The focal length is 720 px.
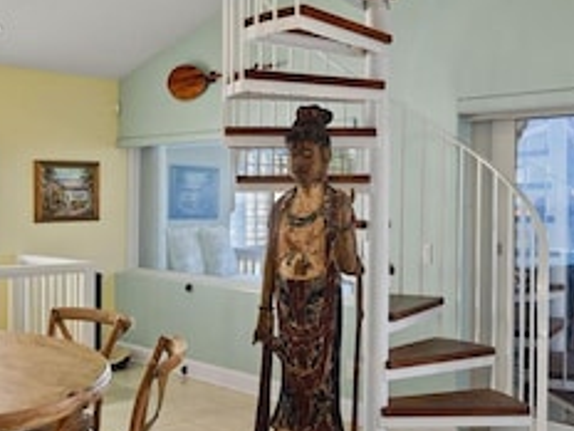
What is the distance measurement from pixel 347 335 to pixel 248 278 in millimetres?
1184

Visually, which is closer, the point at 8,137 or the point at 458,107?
the point at 458,107

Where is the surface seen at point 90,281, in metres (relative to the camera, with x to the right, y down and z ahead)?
(-1.31, 0.43, 4.69)

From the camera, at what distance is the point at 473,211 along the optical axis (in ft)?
13.3

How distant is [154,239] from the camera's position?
6.28 metres

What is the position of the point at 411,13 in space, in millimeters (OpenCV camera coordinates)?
(717, -1184, 4285)

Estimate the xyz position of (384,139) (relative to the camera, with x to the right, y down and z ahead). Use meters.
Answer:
(0.44, -0.35, 3.39)

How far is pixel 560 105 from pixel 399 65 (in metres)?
0.99

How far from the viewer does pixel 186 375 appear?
569 cm

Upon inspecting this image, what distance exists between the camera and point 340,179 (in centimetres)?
334

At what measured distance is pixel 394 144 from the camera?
4.32 meters

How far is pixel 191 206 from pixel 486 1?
3090 mm

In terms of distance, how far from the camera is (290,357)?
3.23 meters

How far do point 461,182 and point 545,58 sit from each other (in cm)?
77

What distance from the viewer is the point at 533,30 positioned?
12.5 feet

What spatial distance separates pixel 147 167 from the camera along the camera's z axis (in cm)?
635

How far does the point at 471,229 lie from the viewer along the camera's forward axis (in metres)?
4.06

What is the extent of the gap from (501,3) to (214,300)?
2.94 m

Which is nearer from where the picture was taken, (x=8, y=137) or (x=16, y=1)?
(x=16, y=1)

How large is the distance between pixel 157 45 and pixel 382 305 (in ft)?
10.8
